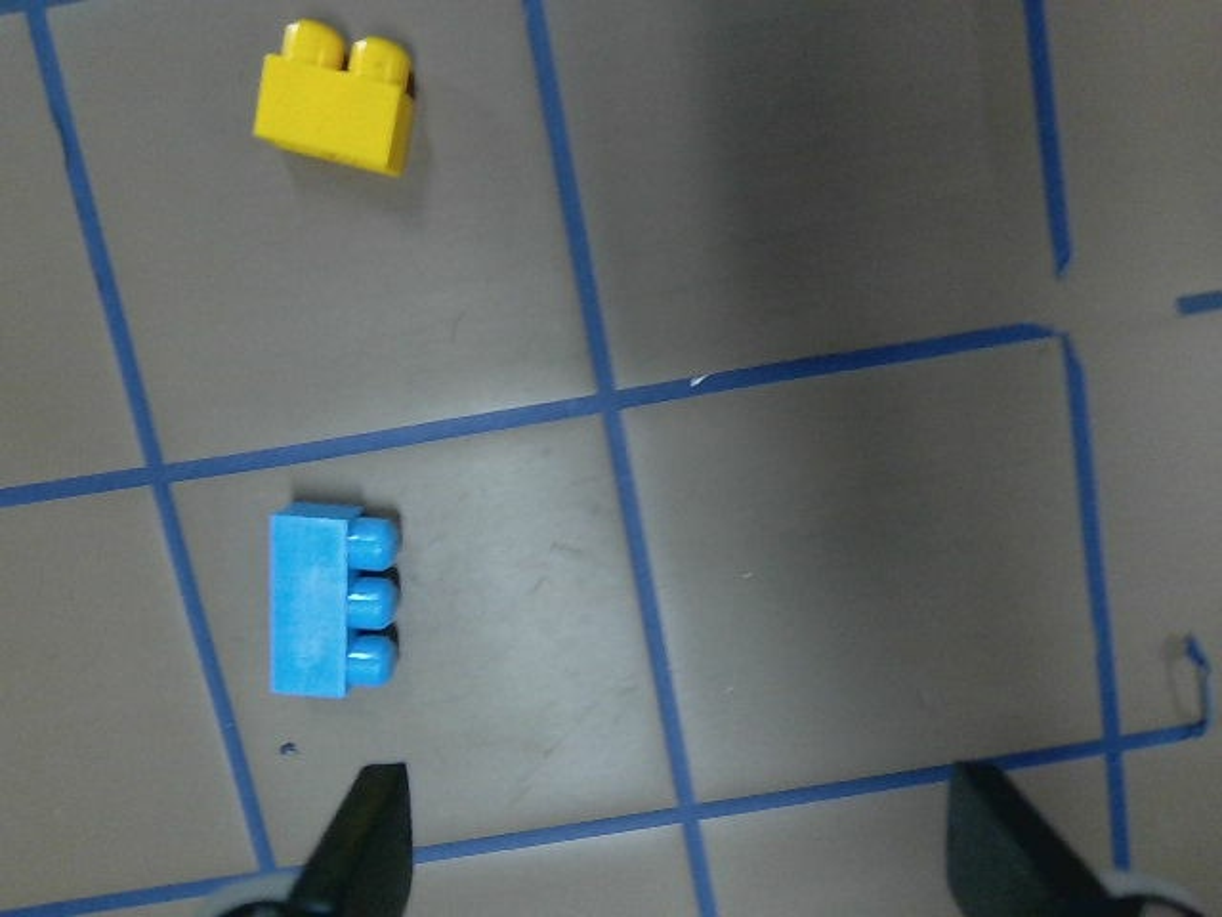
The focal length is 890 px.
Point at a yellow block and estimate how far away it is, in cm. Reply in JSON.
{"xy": [319, 109], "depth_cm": 40.6}
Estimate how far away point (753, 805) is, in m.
0.497
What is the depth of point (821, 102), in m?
0.436
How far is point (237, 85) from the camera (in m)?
0.433
